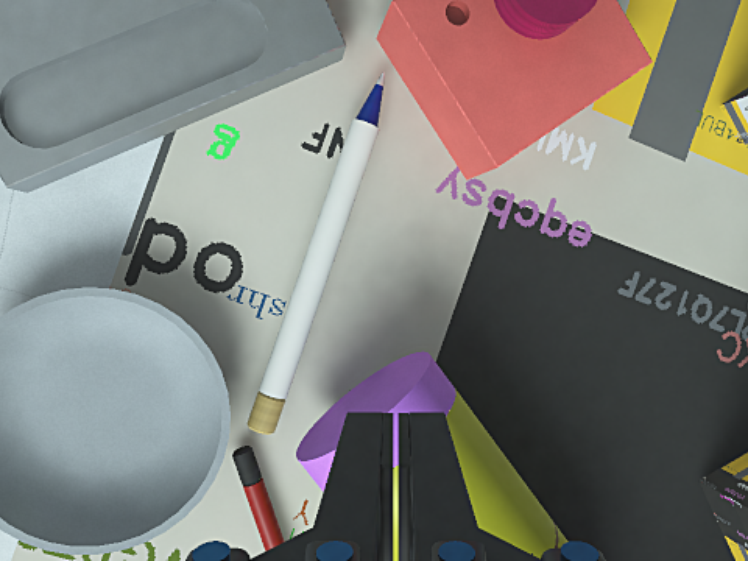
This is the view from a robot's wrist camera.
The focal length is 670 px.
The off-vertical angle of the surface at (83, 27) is 90 deg.
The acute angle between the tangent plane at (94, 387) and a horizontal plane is 0 deg.
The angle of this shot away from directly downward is 8 deg.
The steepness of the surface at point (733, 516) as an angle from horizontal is 90 deg.
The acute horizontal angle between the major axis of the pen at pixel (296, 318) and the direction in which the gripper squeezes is 71 deg.
